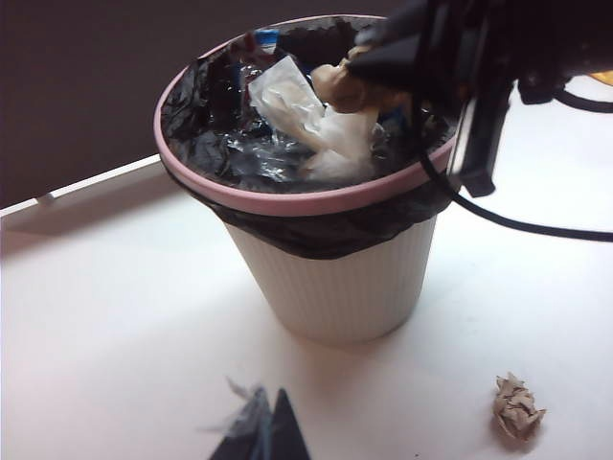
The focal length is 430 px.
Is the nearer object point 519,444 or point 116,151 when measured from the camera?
point 519,444

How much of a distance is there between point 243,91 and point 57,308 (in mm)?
399

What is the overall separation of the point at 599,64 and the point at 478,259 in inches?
14.65

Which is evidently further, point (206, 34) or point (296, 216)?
point (206, 34)

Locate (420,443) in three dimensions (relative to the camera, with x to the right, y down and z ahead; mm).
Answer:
(98, 197, 406)

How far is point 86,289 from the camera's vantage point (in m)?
0.584

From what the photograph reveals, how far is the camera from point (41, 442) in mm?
457

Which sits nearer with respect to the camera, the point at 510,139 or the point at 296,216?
the point at 296,216

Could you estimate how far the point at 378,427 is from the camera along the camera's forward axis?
1.378ft

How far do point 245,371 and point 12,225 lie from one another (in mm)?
483

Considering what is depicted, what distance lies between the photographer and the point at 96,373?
0.501m

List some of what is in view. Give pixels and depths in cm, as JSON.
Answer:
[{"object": "beige wad", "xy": [345, 88], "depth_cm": 27.1}, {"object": "bag liner", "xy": [202, 134], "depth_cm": 35.0}]

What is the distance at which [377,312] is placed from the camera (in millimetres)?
427

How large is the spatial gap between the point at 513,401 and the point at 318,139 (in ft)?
0.968

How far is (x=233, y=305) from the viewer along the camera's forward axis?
0.535 m

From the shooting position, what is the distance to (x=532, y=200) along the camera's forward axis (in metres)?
0.575

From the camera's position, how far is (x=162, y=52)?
0.607 m

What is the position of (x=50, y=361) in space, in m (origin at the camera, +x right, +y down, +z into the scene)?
(-0.315, 0.155, 0.520)
